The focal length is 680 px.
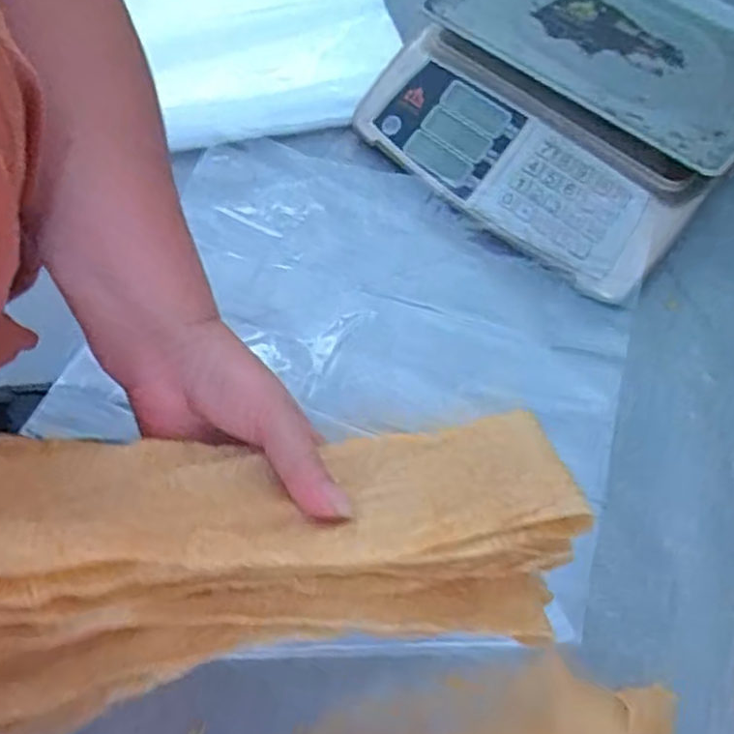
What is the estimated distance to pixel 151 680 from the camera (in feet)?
0.954

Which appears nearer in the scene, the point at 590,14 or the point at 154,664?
the point at 154,664

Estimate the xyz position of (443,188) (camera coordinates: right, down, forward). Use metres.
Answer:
(0.077, -0.180, 0.680)

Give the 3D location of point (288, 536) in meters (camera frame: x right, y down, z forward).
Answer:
(-0.033, 0.071, 0.286)

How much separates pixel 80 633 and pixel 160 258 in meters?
0.168

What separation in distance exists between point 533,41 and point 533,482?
0.522m

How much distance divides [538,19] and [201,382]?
0.586 m

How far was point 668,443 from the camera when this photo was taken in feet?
1.901

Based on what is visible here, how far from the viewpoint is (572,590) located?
505 mm

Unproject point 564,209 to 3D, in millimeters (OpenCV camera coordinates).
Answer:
(187, -149, 637)

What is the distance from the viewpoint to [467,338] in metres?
0.622

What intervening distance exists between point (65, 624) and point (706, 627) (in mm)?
455

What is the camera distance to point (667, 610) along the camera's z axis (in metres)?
0.514

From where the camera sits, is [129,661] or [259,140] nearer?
[129,661]

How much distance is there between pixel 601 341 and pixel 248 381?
0.390 metres

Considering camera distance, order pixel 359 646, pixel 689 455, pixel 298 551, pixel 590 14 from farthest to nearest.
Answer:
1. pixel 590 14
2. pixel 689 455
3. pixel 359 646
4. pixel 298 551

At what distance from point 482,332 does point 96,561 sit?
1.432 ft

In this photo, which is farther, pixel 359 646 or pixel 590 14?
pixel 590 14

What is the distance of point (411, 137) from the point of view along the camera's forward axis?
0.692 meters

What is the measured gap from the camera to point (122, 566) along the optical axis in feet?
0.853

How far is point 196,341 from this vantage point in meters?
0.328

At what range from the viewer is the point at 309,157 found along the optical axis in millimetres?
717

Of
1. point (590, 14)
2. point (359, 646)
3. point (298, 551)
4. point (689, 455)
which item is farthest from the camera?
point (590, 14)
